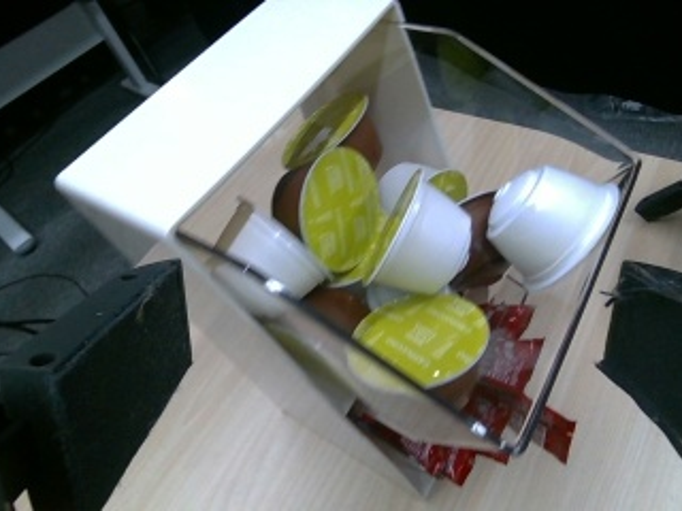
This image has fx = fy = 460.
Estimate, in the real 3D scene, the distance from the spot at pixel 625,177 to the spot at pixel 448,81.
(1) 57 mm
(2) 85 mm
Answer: (2)
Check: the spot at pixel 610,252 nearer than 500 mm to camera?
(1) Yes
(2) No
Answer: (1)
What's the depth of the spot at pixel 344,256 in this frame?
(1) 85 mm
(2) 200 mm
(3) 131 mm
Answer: (2)
